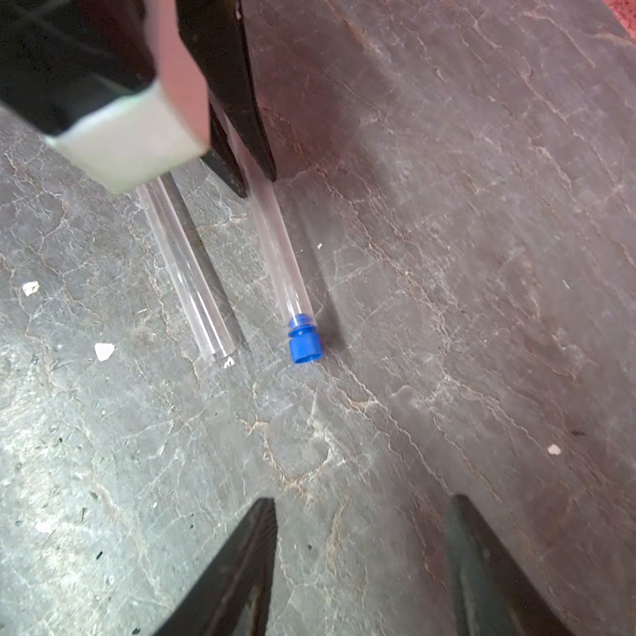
**If you subtract the horizontal image position of the blue stopper from that of the tube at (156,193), measured from the left edge, is the result positive? Format: JSON**
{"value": "no"}

**A person facing toward the camera: which side of the tube is the blue stopper on for them, right or left? Format: JSON**
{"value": "left"}

